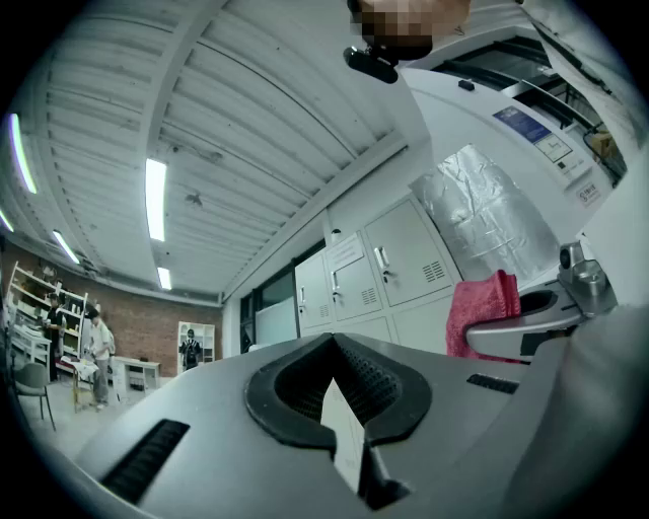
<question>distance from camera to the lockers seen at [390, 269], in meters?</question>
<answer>Somewhere near 0.628 m.</answer>
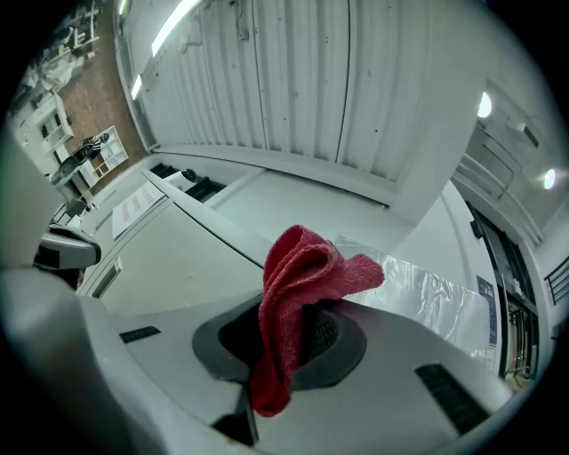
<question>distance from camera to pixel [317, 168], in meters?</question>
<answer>Somewhere near 0.973 m.</answer>
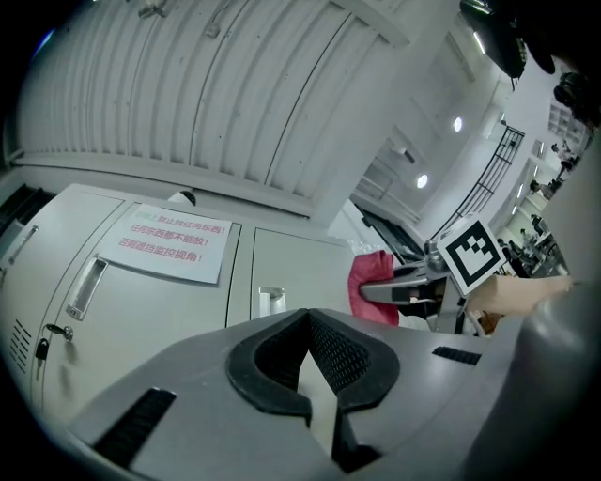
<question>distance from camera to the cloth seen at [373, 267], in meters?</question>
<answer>Somewhere near 0.201 m.</answer>
